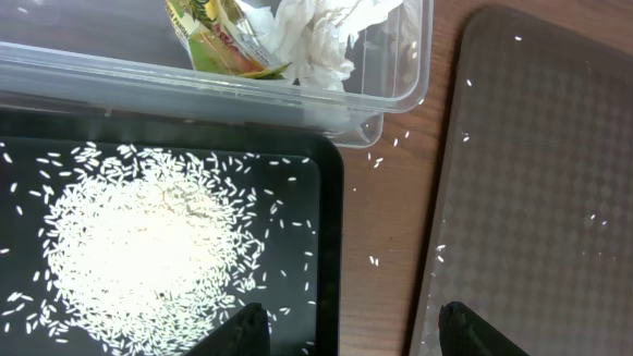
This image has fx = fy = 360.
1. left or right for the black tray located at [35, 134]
Left, as far as I can tell.
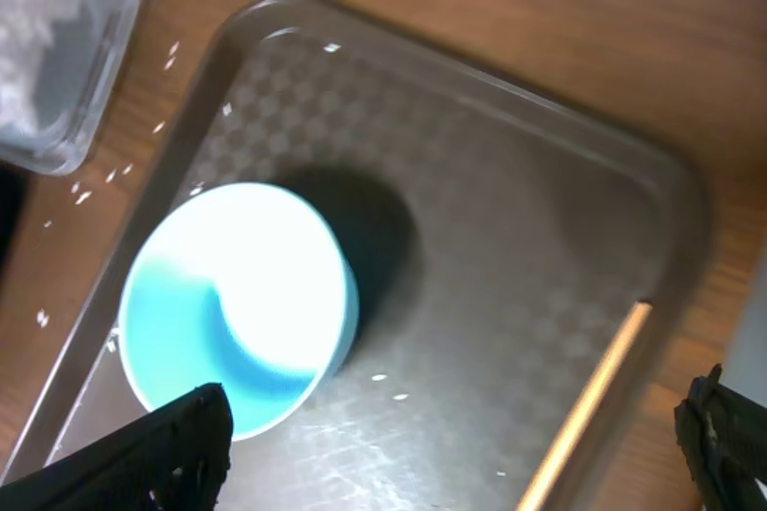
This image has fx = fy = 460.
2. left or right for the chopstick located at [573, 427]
Right, as far as I can tell.
